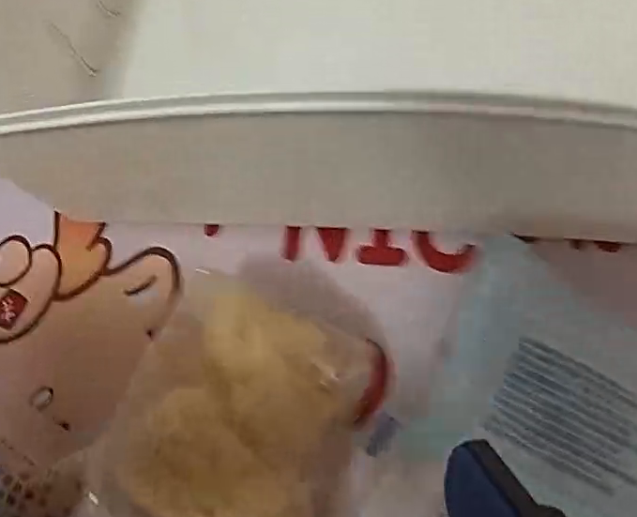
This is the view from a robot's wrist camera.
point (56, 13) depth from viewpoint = 0.206 m
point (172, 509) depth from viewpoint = 0.139 m
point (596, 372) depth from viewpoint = 0.148 m
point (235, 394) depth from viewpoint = 0.154 m
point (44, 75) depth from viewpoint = 0.202 m
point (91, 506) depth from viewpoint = 0.145 m
